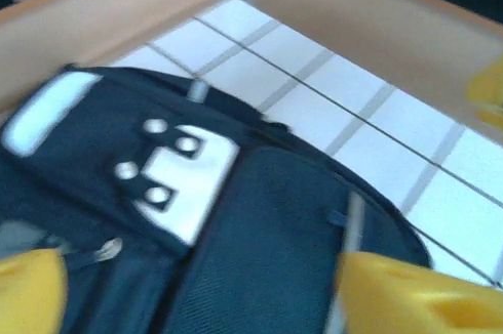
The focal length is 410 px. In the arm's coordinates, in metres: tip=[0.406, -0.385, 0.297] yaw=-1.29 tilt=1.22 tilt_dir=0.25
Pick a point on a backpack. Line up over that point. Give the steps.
Backpack: at (205, 265)
Where the gripper would land: below the picture
Error right in the picture ~ 0.024 m
Error up in the picture ~ 0.092 m
Picture right, in the arm's axes = (cos(yaw), sin(yaw)) = (cos(-1.29), sin(-1.29)) = (0.277, -0.961)
Picture up, in the arm's axes = (-sin(yaw), cos(yaw)) = (0.961, 0.277)
Move = error right * picture right + error up * picture up = 0.024 * (0.277, -0.961) + 0.092 * (0.961, 0.277) = (0.095, 0.002) m
Target = tip + move = (0.406, -0.385) + (0.095, 0.002) = (0.501, -0.383) m
Distance to move = sqrt(0.095**2 + 0.002**2) = 0.095 m
Already lined up (within 0.02 m)? 0.095 >= 0.02, so no
